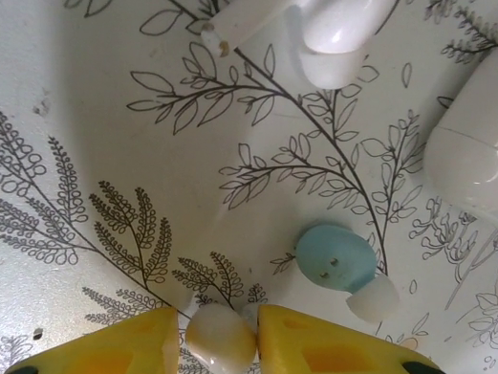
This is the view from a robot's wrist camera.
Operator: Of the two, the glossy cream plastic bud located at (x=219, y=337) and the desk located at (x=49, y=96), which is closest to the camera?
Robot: the desk
